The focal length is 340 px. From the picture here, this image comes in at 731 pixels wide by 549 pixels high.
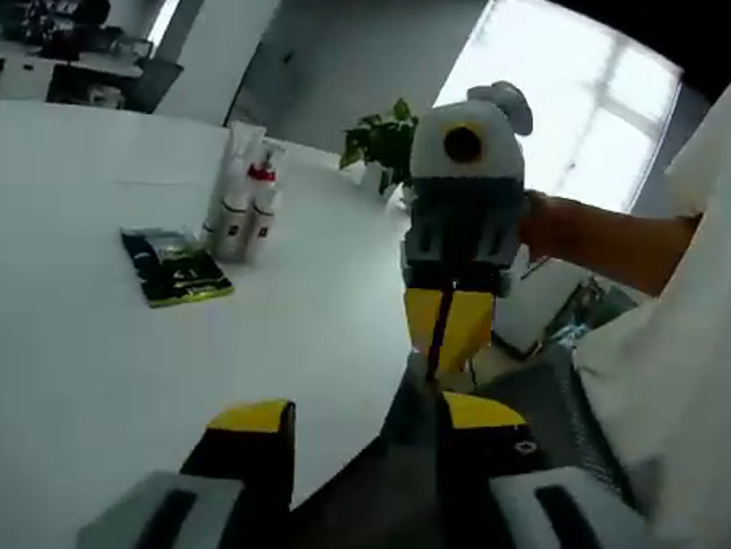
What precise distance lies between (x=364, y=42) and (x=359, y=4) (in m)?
0.531

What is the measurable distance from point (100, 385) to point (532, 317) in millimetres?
2539

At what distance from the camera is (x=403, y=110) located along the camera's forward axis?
3.938 feet

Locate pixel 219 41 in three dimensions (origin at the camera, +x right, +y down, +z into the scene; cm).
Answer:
(-135.7, -209.9, 234.8)

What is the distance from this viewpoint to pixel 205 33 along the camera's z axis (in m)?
2.188

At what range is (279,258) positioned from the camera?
0.539 meters

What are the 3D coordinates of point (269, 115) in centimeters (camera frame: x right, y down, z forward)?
(-107.7, -175.2, 336.4)

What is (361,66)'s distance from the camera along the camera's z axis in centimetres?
280.0

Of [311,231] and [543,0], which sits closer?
[311,231]

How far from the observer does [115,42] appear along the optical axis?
224.2cm

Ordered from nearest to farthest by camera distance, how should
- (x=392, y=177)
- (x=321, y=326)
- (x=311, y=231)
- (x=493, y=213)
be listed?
(x=493, y=213) → (x=321, y=326) → (x=311, y=231) → (x=392, y=177)

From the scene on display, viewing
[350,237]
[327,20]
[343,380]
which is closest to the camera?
[343,380]

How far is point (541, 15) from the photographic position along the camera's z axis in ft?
6.237

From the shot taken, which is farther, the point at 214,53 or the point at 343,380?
the point at 214,53

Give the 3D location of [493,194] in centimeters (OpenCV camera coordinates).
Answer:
(7.7, -4.7, 18.9)

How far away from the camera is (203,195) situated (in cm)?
59.9

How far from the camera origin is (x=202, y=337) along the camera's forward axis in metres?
0.320

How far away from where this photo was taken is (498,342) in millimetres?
2428

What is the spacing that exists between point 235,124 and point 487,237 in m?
0.347

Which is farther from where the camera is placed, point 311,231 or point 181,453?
point 311,231

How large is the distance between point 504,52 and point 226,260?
2.801 metres

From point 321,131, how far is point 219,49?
1.326 metres

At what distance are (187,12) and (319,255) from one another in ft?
10.357
